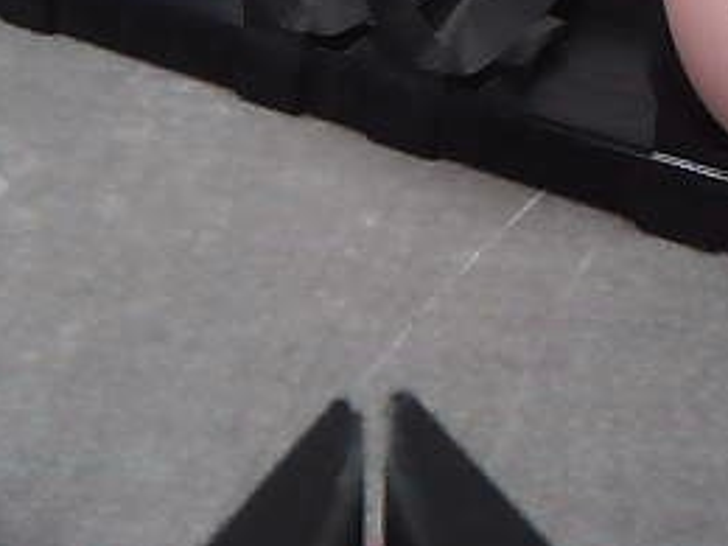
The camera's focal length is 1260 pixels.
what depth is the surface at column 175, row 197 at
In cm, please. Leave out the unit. 36.0
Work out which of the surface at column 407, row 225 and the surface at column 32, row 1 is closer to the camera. surface at column 407, row 225
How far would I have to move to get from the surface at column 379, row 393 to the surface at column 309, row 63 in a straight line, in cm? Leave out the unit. 12.5
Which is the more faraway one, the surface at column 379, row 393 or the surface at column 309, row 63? surface at column 309, row 63
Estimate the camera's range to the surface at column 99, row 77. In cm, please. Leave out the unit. 41.4
